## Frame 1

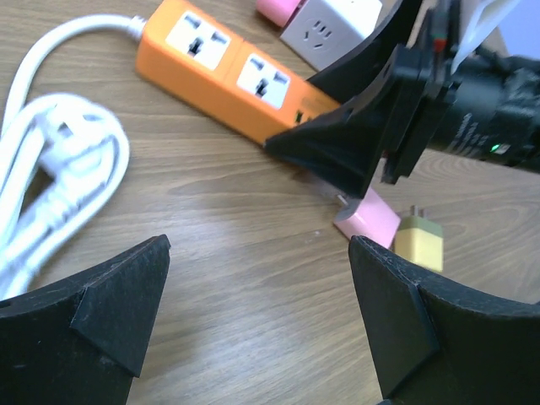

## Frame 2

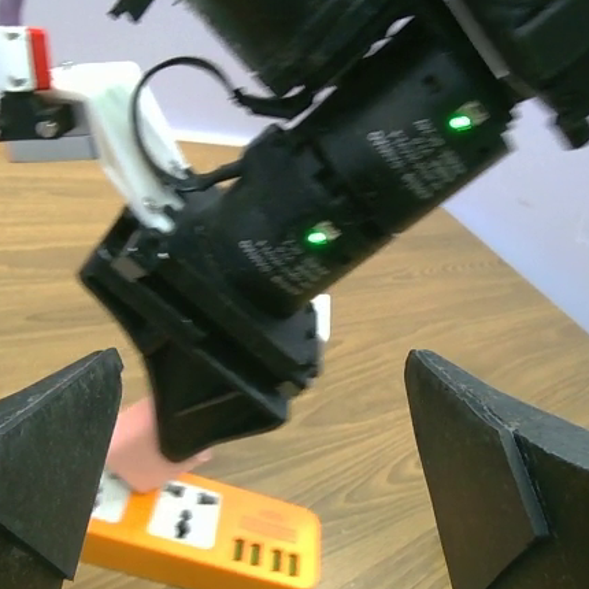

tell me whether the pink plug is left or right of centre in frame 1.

Right.

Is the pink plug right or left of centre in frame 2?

Left.

